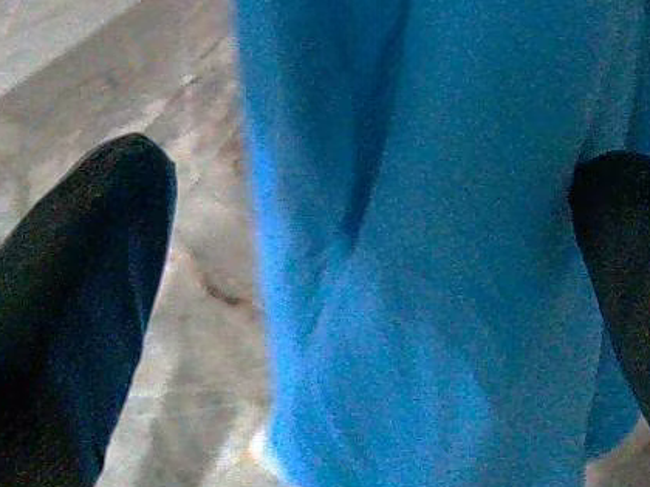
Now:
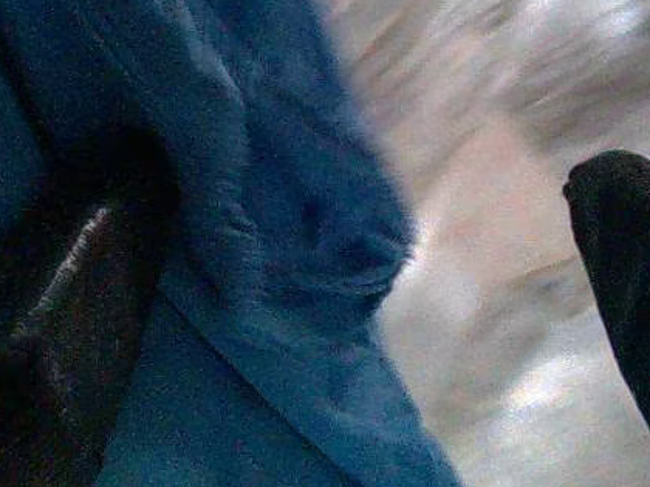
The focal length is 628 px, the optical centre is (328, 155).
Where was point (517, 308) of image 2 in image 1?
hidden
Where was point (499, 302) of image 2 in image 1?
hidden
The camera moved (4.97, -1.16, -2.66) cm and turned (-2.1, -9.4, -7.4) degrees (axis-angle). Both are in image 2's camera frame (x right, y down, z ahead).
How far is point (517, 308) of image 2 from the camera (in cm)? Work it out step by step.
Match in image 1: hidden, so can't triangulate
Depth by eye ≈ 84.7 cm
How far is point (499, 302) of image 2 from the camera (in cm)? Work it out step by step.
Match in image 1: hidden, so can't triangulate
Depth by eye ≈ 85.6 cm
